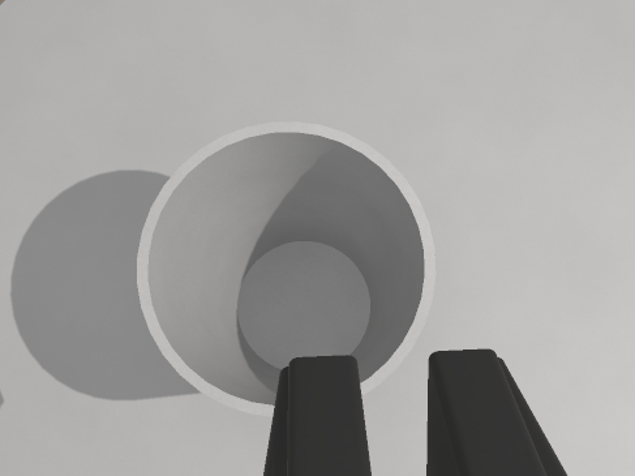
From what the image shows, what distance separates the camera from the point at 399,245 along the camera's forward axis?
0.268m

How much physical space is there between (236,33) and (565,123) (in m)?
0.135

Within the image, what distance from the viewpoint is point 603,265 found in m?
0.341

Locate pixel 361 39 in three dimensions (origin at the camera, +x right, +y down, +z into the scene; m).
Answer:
(0.018, -0.079, 0.361)

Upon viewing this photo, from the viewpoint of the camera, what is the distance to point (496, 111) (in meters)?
0.353

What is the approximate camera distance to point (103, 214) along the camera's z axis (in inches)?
13.81

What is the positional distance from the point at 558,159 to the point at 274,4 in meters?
0.128

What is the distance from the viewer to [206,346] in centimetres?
27.3

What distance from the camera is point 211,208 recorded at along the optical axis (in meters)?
0.274

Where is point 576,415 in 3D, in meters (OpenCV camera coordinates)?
(0.096, 0.066, 0.331)

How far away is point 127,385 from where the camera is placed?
0.338m

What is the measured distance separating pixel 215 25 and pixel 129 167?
2.63 inches

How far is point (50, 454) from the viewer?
335 mm

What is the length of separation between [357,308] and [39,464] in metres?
0.131

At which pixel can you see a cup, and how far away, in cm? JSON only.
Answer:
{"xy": [283, 261], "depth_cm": 34.1}
